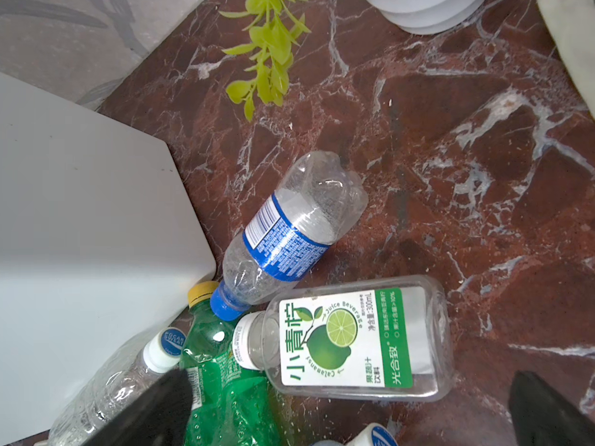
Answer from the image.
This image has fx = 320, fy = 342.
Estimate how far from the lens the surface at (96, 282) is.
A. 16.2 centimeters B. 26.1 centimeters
B

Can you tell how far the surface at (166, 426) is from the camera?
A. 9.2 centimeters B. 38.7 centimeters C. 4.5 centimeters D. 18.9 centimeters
A

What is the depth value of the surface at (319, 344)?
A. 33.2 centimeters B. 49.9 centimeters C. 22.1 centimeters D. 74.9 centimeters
C

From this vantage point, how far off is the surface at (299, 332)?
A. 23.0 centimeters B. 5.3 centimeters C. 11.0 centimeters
A

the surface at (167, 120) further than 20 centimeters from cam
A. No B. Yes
B

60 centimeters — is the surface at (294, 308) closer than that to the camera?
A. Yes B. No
A

